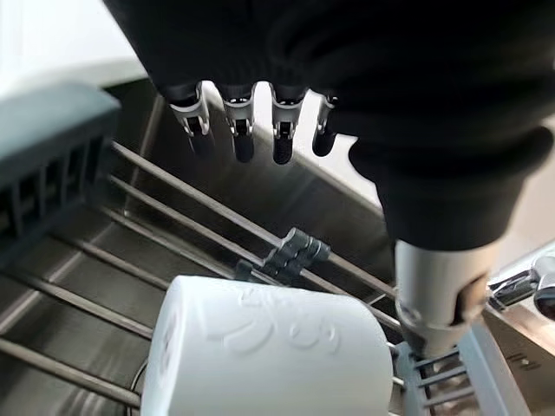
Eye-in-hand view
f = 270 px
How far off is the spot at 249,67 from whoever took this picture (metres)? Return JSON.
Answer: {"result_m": 0.07}
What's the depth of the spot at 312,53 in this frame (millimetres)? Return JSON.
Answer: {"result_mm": 54}
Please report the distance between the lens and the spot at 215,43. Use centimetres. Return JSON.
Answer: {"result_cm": 7}
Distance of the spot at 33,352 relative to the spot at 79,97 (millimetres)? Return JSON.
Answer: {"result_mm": 167}
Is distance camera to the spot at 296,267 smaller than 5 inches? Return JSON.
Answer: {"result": false}
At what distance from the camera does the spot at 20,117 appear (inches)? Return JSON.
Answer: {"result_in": 5}
